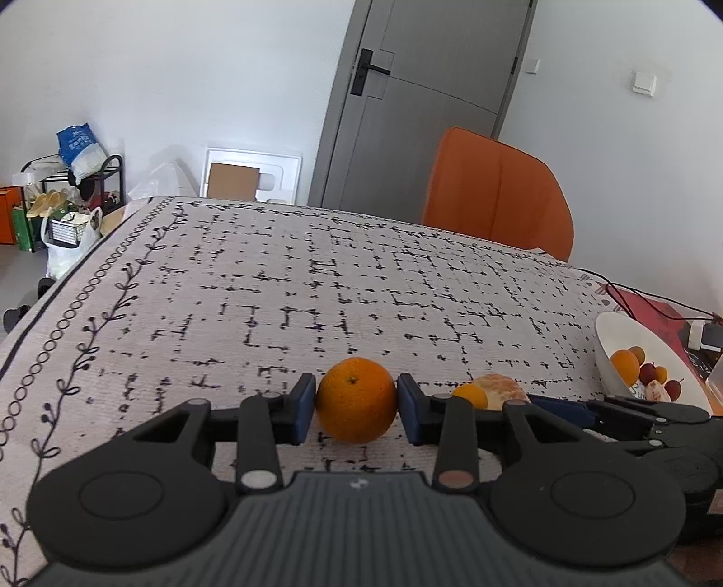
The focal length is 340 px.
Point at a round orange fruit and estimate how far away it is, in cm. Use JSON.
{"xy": [356, 399], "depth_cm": 13.0}
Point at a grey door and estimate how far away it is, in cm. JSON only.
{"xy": [429, 90], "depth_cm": 134.9}
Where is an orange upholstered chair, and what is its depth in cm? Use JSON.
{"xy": [497, 189], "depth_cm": 73.0}
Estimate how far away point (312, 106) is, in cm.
134.0
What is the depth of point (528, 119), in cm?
127.1
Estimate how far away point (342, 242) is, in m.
0.35
